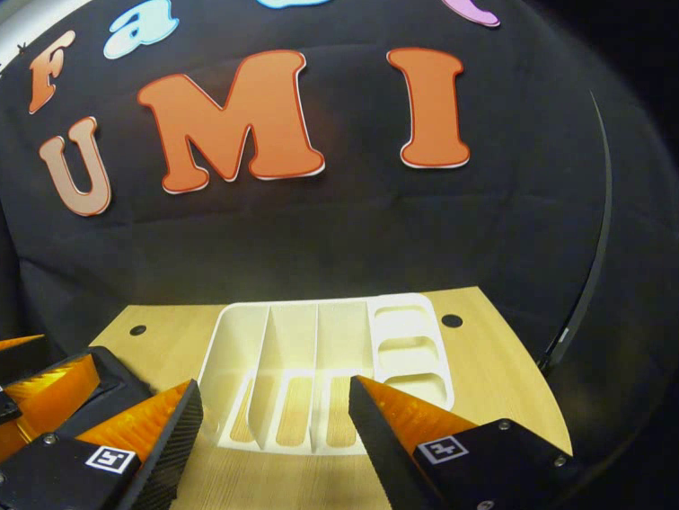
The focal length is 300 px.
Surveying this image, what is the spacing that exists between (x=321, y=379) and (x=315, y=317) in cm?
14.4

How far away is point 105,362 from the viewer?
1.400 ft

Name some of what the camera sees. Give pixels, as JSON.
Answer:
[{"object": "white bookshelf", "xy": [315, 360]}]

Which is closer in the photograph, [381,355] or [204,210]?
[381,355]

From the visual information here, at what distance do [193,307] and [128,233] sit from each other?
0.310 meters

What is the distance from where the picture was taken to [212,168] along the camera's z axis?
0.518 metres

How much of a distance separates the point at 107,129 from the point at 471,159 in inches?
31.57

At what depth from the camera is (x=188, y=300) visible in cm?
72.8

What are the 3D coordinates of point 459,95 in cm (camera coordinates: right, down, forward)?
(26.4, -34.8, 45.3)

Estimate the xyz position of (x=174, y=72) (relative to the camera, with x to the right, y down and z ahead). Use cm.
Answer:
(-29.1, -43.1, 39.7)

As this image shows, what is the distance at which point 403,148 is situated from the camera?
1.679 feet

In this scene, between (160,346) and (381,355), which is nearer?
(381,355)

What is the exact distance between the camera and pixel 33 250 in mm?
578

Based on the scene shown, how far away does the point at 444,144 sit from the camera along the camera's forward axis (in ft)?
1.659

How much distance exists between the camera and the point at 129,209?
55.6 cm

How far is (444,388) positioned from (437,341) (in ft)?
0.239

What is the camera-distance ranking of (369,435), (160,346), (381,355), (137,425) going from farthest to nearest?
(160,346) > (381,355) > (369,435) > (137,425)

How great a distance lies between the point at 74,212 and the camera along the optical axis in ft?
1.768
